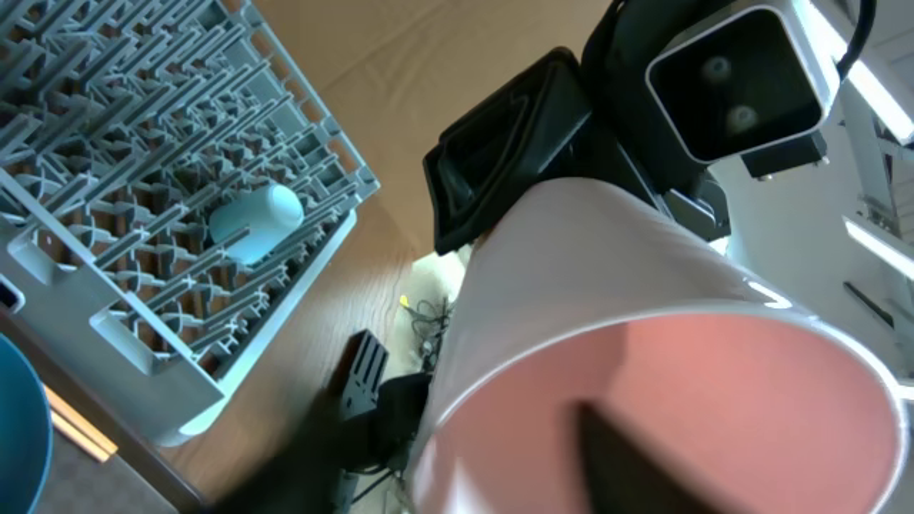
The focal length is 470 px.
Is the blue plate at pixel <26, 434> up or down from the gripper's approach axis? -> Go down.
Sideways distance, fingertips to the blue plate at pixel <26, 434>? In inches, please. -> Approximately 11.1 in left.
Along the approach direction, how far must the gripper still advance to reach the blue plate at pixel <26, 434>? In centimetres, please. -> 14.7 cm in the pointing direction.
